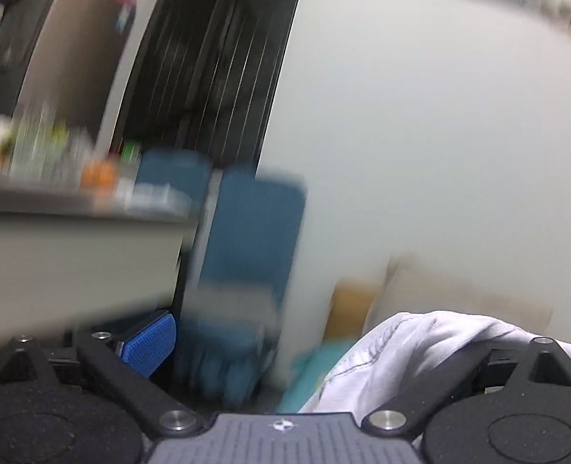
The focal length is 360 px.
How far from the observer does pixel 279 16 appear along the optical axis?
151.1 centimetres

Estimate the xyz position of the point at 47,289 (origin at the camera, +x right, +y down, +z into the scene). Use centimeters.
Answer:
(-36.4, 9.0, 45.8)

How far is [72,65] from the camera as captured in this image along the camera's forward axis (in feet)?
4.746

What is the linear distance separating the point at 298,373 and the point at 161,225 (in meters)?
0.589

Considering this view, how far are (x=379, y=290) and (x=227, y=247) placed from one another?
62.3cm

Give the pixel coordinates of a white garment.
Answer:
(415, 347)

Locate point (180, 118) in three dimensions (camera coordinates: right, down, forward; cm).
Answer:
(-53.5, -57.6, 171.4)

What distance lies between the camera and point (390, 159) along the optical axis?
133.7cm

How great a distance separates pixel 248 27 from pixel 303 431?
1836 millimetres

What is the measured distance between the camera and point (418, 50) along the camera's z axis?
128.2cm

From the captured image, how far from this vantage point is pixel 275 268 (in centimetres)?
142.0

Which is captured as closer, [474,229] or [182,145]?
[474,229]

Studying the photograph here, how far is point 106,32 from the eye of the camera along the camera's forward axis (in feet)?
5.081

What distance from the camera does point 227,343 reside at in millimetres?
1032

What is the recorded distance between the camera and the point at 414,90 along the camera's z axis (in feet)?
4.258

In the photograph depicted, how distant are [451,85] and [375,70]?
0.318 m

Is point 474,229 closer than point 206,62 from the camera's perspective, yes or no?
Yes

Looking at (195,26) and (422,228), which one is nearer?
(422,228)

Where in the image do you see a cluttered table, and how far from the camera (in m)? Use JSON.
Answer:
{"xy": [16, 202], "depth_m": 0.348}
